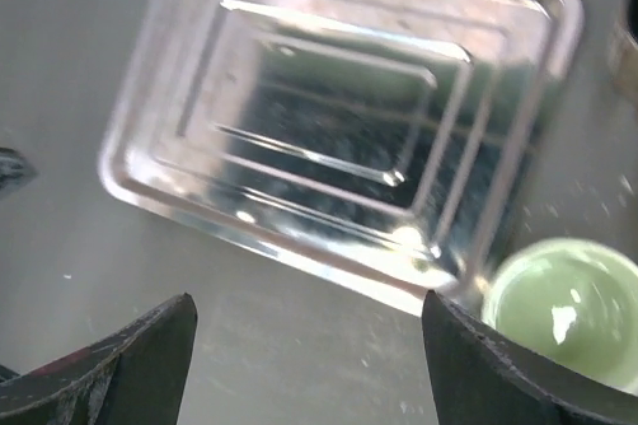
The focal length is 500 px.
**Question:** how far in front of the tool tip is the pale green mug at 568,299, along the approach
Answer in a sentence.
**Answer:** The approach-axis offset between the TCP and the pale green mug at 568,299 is 3.9 inches.

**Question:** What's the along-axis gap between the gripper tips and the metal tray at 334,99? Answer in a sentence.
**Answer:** Ignoring sideways offset, the metal tray at 334,99 is ahead of the fingertips along the approach axis by 10.2 inches.

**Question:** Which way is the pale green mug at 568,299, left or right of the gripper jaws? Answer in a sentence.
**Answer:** To line up with the pale green mug at 568,299, the gripper must shift right.

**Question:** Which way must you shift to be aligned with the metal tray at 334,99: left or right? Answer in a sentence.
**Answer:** The side of the gripper that the metal tray at 334,99 is on is the right.

